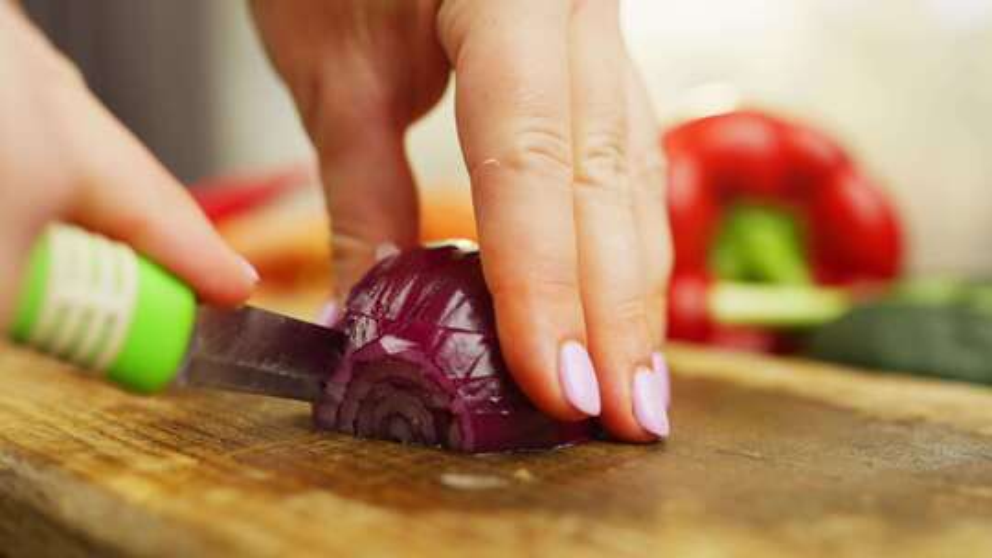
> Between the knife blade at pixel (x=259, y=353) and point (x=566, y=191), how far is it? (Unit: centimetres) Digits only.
8.5
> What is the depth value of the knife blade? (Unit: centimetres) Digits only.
42.1
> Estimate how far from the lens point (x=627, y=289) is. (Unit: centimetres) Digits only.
44.5
